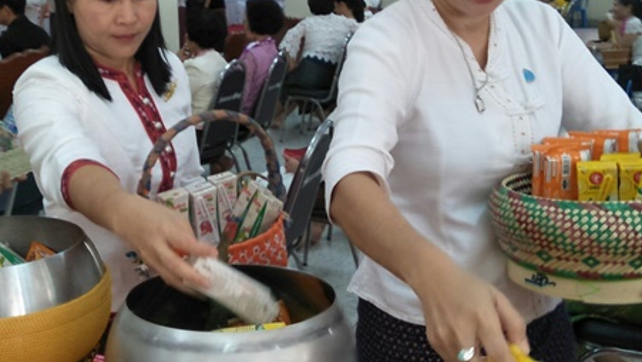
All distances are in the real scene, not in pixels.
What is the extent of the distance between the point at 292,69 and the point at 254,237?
487 cm

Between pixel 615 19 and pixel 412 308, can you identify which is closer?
pixel 412 308

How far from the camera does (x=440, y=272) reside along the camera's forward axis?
711 mm

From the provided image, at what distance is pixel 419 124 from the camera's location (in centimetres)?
108

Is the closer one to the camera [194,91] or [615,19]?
[194,91]

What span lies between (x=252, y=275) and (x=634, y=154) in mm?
596

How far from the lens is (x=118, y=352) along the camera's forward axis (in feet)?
2.35

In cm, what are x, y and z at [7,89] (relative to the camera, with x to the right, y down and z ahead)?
(-139, -41, 359)

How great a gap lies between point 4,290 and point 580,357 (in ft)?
5.70

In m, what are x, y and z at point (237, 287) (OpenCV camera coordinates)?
(-0.08, 0.10, 0.76)

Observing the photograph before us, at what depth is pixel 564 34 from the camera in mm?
1230

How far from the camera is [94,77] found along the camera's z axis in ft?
3.93

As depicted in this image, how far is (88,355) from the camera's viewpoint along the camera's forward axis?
2.83 feet

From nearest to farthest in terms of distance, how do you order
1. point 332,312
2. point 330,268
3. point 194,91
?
1. point 332,312
2. point 330,268
3. point 194,91

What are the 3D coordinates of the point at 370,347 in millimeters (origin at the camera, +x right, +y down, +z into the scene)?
(74, 250, 1269)

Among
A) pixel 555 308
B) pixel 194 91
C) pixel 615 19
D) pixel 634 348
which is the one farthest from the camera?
pixel 615 19

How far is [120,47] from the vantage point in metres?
1.21

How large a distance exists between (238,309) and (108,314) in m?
0.18

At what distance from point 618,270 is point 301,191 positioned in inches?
60.3

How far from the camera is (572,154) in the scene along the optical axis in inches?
43.0

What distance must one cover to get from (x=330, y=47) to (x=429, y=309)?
514cm

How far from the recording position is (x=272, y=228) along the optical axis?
1.00 m

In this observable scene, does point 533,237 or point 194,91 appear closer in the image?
point 533,237
